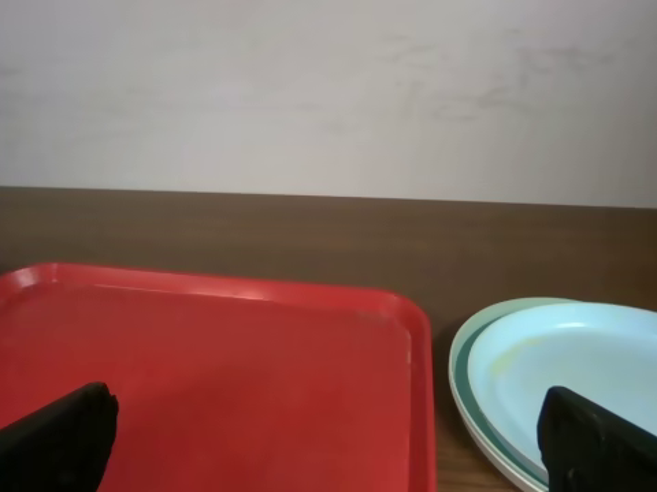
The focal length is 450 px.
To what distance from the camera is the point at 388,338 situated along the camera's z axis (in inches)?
14.31

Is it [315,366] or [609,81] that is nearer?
[315,366]

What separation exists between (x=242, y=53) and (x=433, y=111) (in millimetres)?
256

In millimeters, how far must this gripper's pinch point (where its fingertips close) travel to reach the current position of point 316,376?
240

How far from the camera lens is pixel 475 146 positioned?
591 millimetres

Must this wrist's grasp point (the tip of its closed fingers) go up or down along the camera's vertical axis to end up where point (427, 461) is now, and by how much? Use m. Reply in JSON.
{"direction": "down", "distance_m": 0.087}

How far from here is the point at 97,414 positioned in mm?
89

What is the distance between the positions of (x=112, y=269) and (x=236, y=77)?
30.1 centimetres

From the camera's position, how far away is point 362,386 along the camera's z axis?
1.045 ft

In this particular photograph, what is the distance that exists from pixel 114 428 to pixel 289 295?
12.22 inches

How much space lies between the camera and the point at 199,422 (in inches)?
11.40

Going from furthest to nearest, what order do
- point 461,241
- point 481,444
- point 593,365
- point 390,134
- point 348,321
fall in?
point 390,134, point 461,241, point 348,321, point 593,365, point 481,444

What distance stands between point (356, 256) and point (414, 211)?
0.471 feet

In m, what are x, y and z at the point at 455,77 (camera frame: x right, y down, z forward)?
(0.158, -0.211, 0.553)

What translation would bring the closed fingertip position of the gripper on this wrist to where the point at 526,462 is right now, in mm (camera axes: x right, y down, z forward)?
(109, 84, 147)

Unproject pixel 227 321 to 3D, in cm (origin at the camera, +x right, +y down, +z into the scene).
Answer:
(-8.7, 6.6, 38.4)

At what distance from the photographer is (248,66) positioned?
22.58 inches

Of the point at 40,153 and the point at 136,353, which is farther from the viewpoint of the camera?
the point at 40,153

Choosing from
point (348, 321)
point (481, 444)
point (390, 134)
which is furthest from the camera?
point (390, 134)

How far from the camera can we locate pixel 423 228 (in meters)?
0.543

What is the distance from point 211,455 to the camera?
0.881ft

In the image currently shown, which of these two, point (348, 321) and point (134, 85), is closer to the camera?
point (348, 321)

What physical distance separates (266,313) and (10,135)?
0.553 metres

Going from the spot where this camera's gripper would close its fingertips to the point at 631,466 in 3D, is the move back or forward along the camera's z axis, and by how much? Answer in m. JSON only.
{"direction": "back", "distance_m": 0.028}

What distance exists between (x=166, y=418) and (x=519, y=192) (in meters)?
0.526

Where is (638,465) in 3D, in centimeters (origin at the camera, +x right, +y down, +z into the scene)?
(4.6, 3.3, 6.6)

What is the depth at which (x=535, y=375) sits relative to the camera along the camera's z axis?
0.311 m
